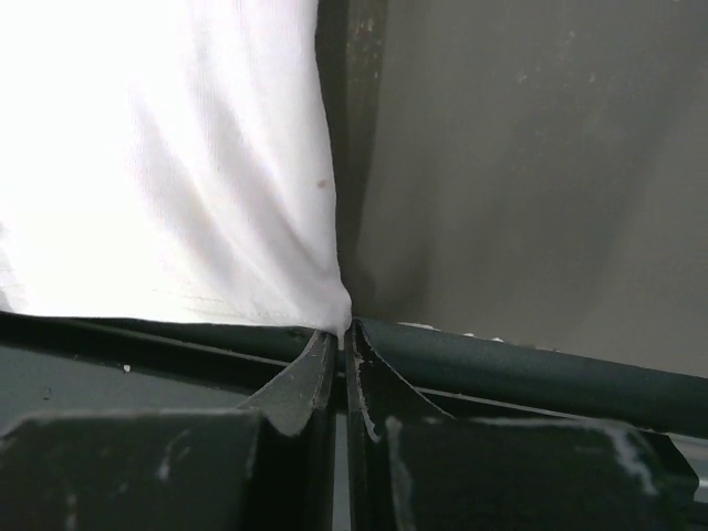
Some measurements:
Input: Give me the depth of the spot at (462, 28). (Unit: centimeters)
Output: It's about 9.5 cm away.
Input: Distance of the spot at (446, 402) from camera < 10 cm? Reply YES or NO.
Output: NO
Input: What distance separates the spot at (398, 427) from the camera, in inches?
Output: Depth: 1.3 in.
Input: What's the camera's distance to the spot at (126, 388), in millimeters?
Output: It's about 169 mm away.
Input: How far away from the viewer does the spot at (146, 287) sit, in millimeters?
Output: 142 mm from the camera.
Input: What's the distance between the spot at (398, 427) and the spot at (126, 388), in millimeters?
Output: Around 168 mm.
